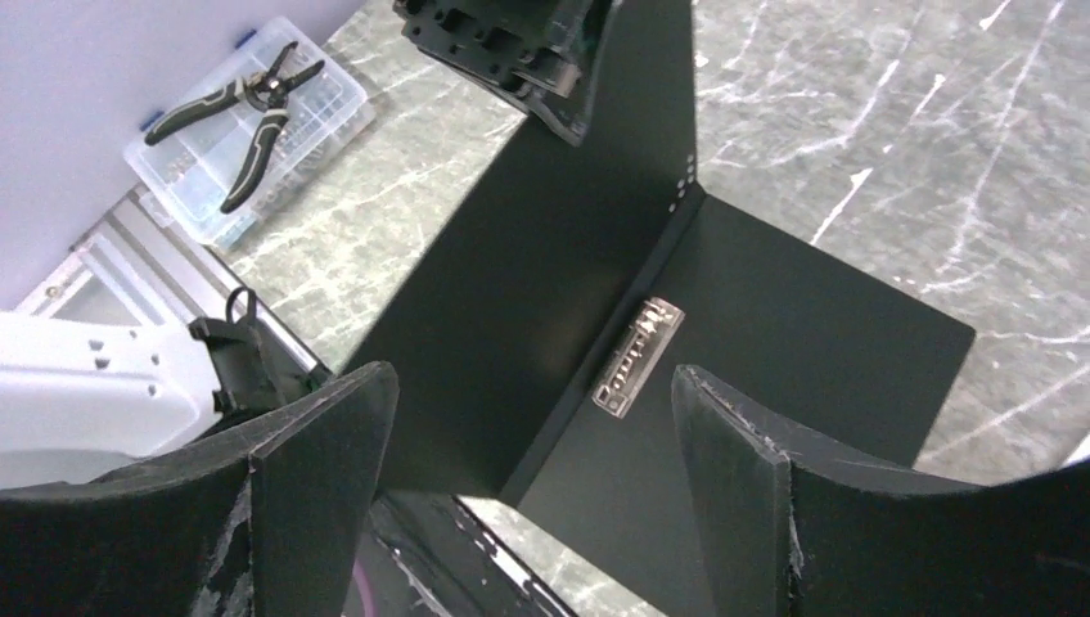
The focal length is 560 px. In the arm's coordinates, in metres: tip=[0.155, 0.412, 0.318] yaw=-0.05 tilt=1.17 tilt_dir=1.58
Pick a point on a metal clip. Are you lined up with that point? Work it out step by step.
Metal clip: at (656, 321)
Spot straight below the gripper: (609, 440)
Error right in the image ≈ 0.041 m
Error up in the image ≈ 0.092 m
Image right, in the arm's axes = (cos(yaw), sin(yaw)) = (cos(-0.05), sin(-0.05)) = (0.999, -0.050)
Image up, in the arm's axes = (-sin(yaw), cos(yaw)) = (0.050, 0.999)
Move = error right · image right + error up · image up = 0.041 · (0.999, -0.050) + 0.092 · (0.050, 0.999) = (0.046, 0.090) m
New position = tip + move = (0.155, 0.412) + (0.046, 0.090) = (0.201, 0.502) m
Distance to move = √(0.046² + 0.090²) = 0.101 m
Lined up (within 0.02 m)? 0.101 ≥ 0.02, so no
